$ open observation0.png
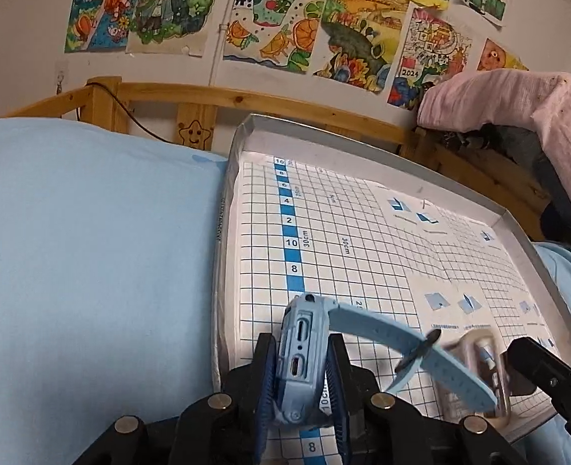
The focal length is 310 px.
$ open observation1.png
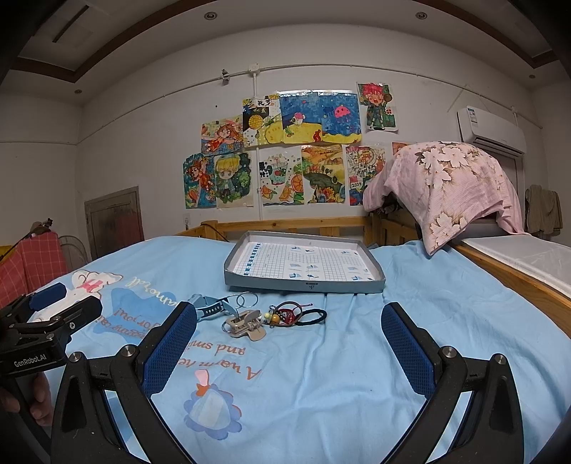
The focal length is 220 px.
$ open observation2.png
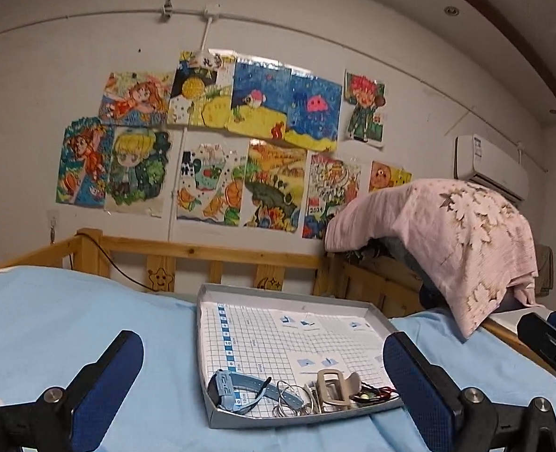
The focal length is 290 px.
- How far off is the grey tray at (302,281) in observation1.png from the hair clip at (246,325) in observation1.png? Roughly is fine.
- About 152 millimetres apart.
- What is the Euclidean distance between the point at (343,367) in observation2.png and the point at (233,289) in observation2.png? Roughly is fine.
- My estimate is 221 millimetres.
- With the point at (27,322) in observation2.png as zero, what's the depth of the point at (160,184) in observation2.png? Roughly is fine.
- About 872 millimetres further away.
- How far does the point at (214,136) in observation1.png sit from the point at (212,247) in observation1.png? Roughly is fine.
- That's roughly 1059 millimetres.
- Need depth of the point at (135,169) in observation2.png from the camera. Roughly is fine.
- About 1058 millimetres.
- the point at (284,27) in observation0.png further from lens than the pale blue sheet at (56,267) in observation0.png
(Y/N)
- Y
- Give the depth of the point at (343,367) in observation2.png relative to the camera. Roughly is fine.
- The point at (343,367) in observation2.png sits about 391 millimetres away.
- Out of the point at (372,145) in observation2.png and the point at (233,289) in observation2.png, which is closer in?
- Closer: the point at (233,289) in observation2.png
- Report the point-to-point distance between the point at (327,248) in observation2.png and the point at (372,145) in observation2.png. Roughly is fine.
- ~580 millimetres
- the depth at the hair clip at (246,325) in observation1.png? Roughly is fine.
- It's roughly 332 millimetres from the lens.
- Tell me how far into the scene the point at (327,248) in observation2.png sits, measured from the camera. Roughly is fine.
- 1170 millimetres from the camera.
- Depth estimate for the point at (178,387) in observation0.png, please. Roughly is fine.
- It's about 113 millimetres away.
